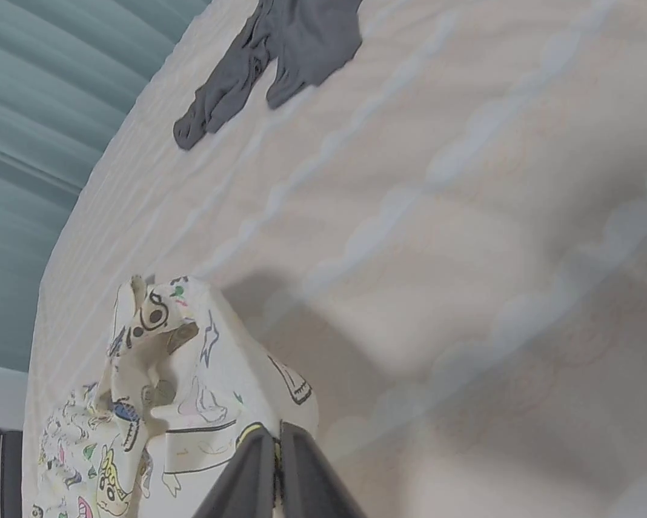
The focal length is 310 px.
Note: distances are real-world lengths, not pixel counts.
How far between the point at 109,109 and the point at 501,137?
140.4 cm

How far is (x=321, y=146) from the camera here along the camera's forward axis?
206 millimetres

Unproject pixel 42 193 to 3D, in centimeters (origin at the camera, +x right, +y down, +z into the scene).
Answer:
(-124.6, -30.7, 104.7)

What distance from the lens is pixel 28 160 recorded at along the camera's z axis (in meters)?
0.932

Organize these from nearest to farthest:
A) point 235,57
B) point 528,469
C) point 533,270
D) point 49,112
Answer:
point 528,469 → point 533,270 → point 235,57 → point 49,112

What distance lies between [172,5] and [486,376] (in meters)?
1.414

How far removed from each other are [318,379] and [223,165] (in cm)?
22.1

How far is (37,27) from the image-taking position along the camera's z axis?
66.9 centimetres

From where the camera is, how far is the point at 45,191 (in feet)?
3.451

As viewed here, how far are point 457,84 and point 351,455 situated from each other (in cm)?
19.2

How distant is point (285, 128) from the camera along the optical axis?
0.240 m

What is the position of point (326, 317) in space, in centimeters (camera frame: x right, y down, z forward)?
(0.2, 2.9, 15.6)

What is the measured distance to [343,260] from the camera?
0.532ft

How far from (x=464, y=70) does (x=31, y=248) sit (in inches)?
72.49

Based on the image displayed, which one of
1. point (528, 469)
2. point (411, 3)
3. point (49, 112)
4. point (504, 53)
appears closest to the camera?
point (528, 469)

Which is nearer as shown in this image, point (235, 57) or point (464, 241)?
point (464, 241)

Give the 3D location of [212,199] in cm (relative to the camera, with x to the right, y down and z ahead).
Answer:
(-9.9, -5.4, 26.9)

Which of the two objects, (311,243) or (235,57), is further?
(235,57)

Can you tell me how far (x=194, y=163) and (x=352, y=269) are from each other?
26.1 cm

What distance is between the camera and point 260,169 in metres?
0.239

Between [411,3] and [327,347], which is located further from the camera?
[411,3]

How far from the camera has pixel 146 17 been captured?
0.877 m

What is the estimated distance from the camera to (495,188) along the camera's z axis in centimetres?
12.8
